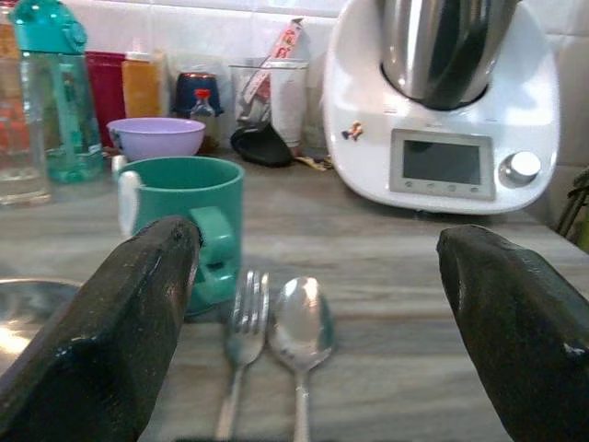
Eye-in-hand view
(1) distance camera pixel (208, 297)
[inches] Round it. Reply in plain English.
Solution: Pixel (208, 297) lies at roughly 9 inches from the camera.
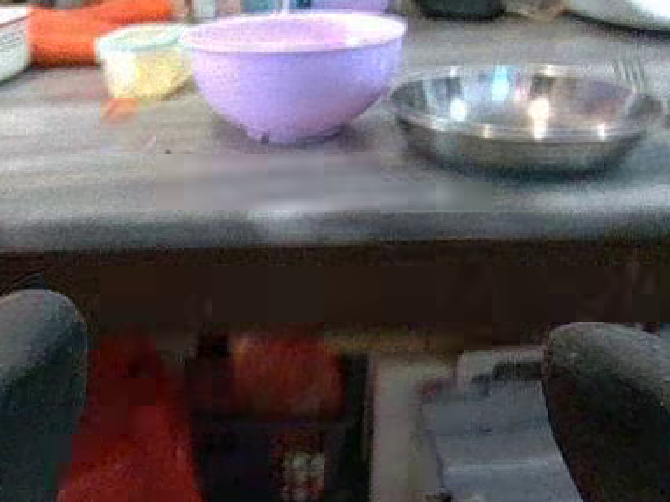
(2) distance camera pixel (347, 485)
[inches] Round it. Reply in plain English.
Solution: Pixel (347, 485) lies at roughly 42 inches from the camera.
